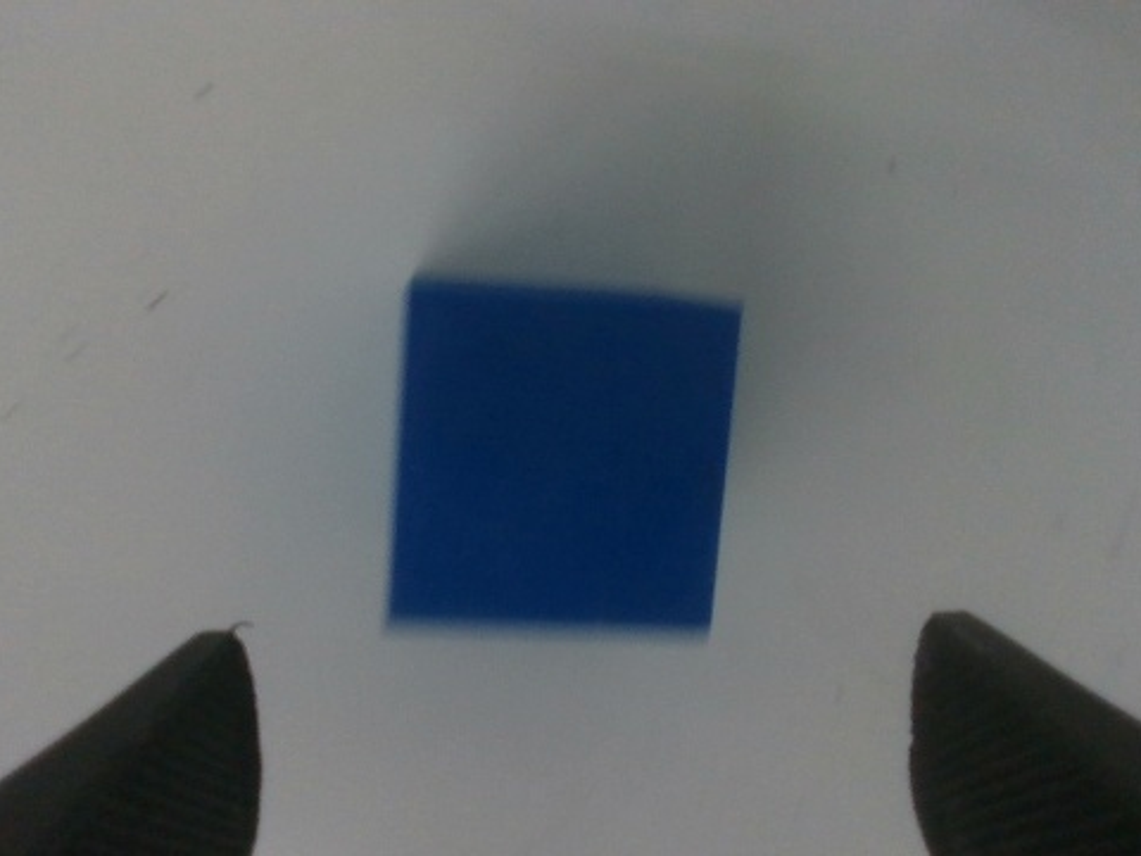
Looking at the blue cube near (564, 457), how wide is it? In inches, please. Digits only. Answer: 1.9
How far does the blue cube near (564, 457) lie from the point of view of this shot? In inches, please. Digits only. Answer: 6.2
